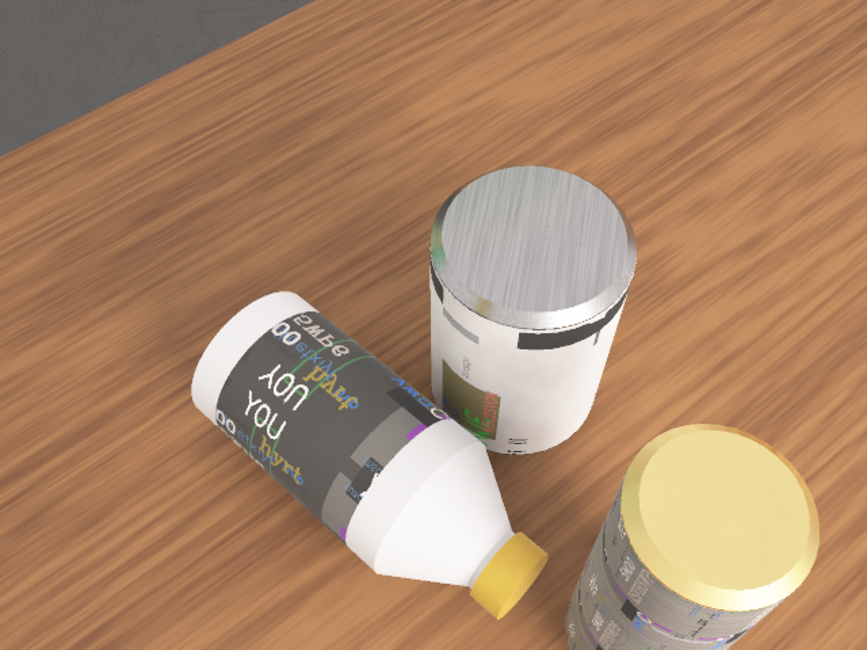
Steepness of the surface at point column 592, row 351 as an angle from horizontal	90 deg
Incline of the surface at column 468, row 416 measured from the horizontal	90 deg
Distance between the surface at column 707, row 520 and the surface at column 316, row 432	15 centimeters
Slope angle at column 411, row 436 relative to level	12 deg
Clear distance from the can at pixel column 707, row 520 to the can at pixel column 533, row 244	5 centimeters
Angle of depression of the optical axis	57 deg
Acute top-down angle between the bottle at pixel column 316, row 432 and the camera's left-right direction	42 deg
